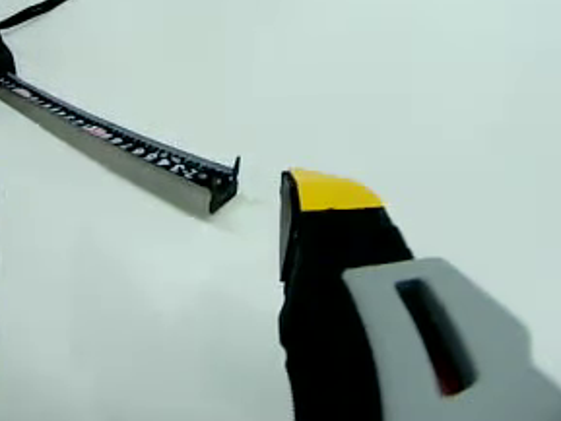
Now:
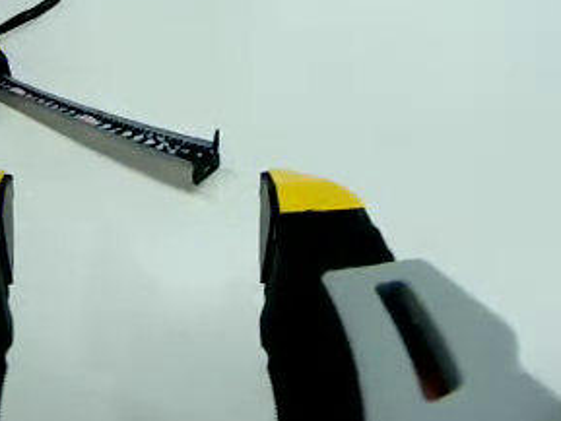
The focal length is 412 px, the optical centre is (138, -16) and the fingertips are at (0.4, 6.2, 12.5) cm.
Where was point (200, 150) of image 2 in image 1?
[218, 175]
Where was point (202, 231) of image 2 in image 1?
[220, 260]
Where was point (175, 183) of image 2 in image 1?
[190, 209]
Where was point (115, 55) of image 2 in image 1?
[127, 60]
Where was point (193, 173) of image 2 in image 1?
[210, 201]
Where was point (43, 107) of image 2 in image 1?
[49, 112]
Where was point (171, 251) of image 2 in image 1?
[184, 281]
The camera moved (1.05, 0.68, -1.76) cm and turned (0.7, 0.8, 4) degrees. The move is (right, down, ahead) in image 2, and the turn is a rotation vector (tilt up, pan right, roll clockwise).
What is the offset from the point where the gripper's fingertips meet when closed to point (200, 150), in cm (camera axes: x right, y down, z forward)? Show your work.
In image 1: (218, 175)
Lens distortion: too large to triangulate
Depth ≈ 20.9 cm
Right of the camera ≈ 3.4 cm
Down from the camera ≈ 9.0 cm
Offset = (right, down, depth) − fingertips = (3.4, 9.0, 20.9) − (0.4, 6.2, 12.5) = (3.0, 2.8, 8.4) cm
Between the fingers? no
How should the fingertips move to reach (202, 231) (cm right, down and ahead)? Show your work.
In image 1: (220, 260)
Lens distortion: too large to triangulate
Depth ≈ 17.3 cm
Right of the camera ≈ 3.1 cm
Down from the camera ≈ 12.0 cm
Offset = (right, down, depth) − fingertips = (3.1, 12.0, 17.3) − (0.4, 6.2, 12.5) = (2.7, 5.8, 4.8) cm
Between the fingers? no
